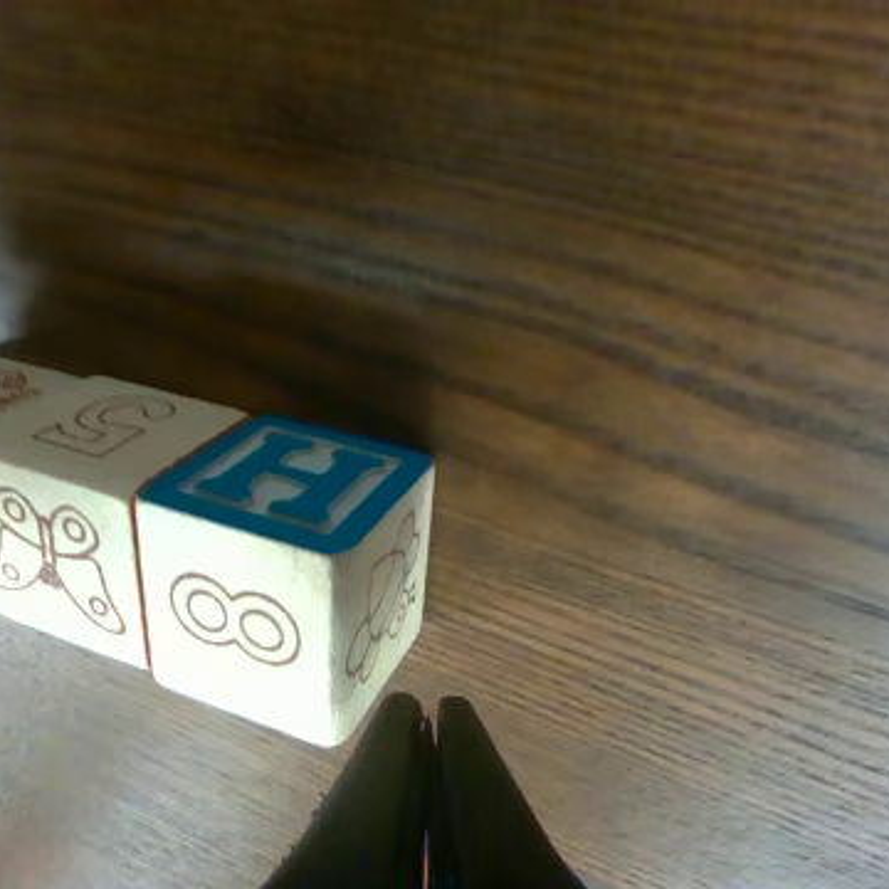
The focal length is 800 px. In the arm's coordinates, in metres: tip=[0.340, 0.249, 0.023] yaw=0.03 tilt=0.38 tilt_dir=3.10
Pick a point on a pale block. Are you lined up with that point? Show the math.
Pale block: at (53, 467)
Where the gripper would land: (498, 596)
Error right in the image: about -0.052 m
Error up in the image: about 0.025 m
Image right, in the arm's axes = (cos(yaw), sin(yaw)) = (cos(0.03), sin(0.03)) = (1.000, 0.030)
Image up, in the arm's axes = (-sin(yaw), cos(yaw)) = (-0.030, 1.000)
Move = error right * image right + error up * image up = -0.052 * (1.000, 0.030) + 0.025 * (-0.030, 1.000) = (-0.053, 0.023) m
Goal = tip + move = (0.340, 0.249) + (-0.053, 0.023) = (0.287, 0.272) m
Length of the move = sqrt((-0.053)^2 + 0.023^2) = 0.058 m
Lined up (within 0.02 m)? 0.058 >= 0.02, so no
